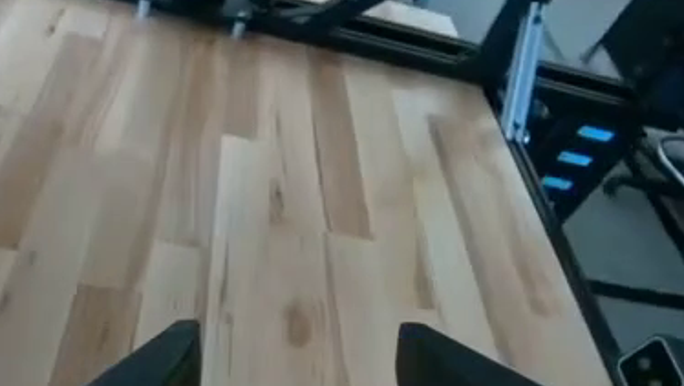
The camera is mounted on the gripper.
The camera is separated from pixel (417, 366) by 9.5 cm.
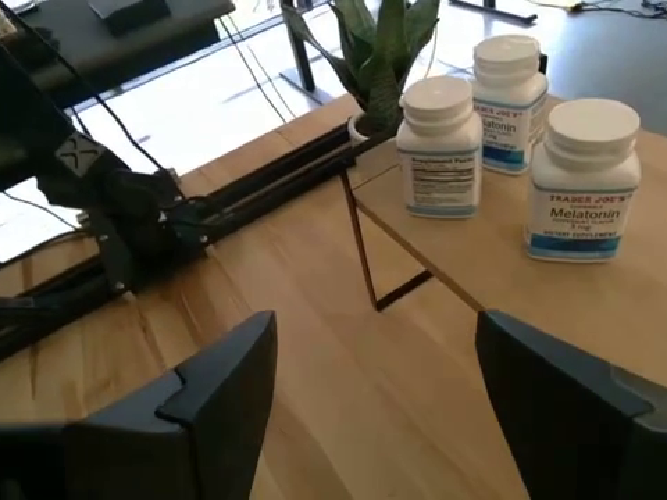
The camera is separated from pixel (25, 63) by 74.5 cm.
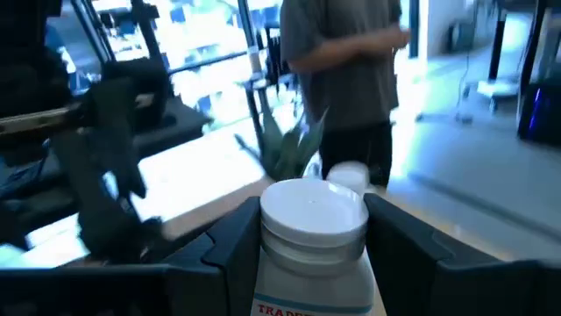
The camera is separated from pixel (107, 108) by 21.2 cm.
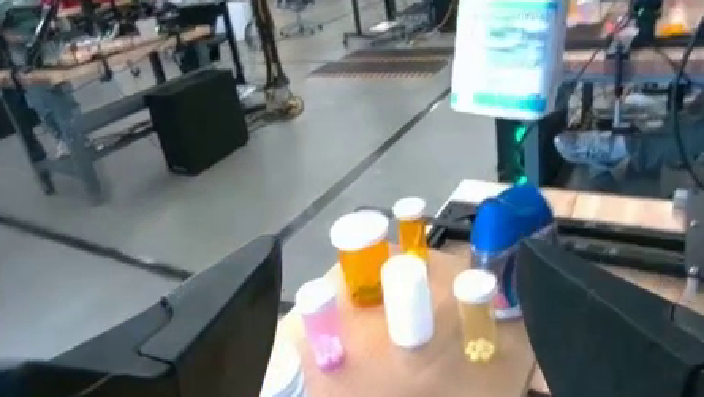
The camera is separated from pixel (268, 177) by 301.3 cm.
